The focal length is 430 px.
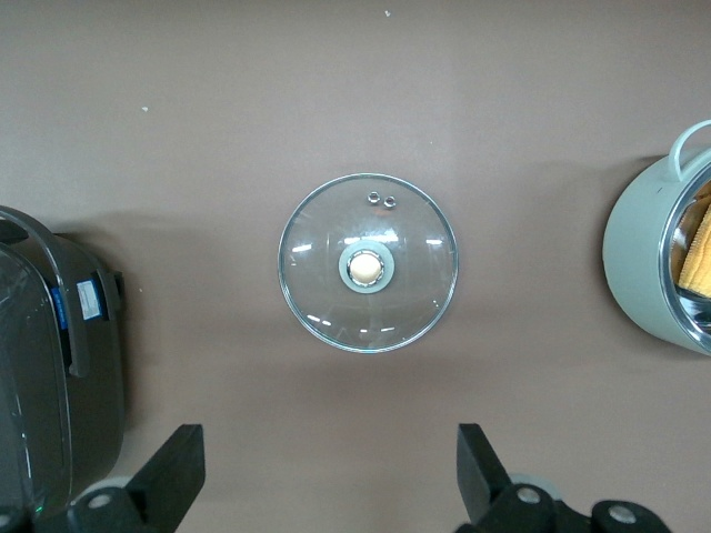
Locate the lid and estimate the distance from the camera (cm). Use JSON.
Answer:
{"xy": [368, 263], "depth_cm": 51.7}

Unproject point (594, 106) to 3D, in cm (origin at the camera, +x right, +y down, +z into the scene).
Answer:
(29.8, -20.9, 53.8)

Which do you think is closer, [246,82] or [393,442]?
[246,82]

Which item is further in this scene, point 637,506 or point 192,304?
point 192,304

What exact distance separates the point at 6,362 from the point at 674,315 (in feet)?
2.240

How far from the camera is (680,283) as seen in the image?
478 millimetres

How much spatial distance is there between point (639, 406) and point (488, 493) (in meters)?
0.592

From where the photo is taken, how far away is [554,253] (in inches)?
22.10

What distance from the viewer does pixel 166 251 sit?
58.4 cm

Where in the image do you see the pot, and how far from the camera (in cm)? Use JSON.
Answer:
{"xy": [651, 261], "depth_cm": 44.8}

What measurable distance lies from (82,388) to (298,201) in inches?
13.13

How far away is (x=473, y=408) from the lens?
0.589 m

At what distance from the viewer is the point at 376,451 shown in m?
0.602

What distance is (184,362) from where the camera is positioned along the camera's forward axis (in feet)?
1.971

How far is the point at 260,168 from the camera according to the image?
0.566m

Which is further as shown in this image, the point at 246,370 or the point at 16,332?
the point at 246,370

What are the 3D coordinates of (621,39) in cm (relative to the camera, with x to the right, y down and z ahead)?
(32.5, -28.7, 52.8)

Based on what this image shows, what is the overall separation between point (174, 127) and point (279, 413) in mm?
413

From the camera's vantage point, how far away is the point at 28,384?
1.440ft
